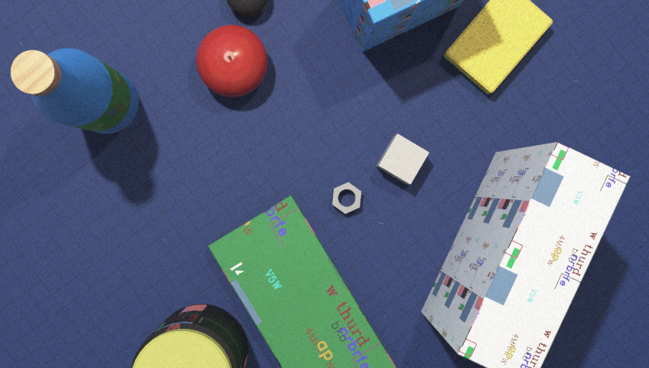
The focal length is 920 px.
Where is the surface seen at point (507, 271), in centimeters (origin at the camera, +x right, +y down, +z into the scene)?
(13.0, 6.2, 65.0)

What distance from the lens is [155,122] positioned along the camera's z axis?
861 mm

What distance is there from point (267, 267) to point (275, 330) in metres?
0.06

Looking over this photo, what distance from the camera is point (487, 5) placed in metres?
0.84

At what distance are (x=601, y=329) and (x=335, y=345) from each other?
0.26m

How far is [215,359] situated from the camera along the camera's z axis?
28.29 inches

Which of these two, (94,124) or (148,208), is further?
(148,208)

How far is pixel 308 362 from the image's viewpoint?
0.84 meters

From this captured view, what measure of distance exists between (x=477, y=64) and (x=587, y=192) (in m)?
0.23

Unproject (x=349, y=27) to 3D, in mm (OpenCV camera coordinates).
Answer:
(23, -148, 864)

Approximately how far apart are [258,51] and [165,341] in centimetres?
26.7

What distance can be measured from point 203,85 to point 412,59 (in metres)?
0.20

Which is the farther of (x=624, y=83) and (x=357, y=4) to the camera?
(x=624, y=83)

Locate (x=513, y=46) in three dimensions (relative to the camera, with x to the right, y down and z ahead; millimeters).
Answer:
(174, -126, 842)

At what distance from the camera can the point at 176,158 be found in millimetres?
861

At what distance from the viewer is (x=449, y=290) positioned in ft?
2.56

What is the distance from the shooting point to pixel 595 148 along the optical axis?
2.848 ft

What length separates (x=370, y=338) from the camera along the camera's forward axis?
842 millimetres

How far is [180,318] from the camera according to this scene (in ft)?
2.52

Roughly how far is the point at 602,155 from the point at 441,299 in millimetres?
218

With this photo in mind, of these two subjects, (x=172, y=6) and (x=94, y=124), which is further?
(x=172, y=6)
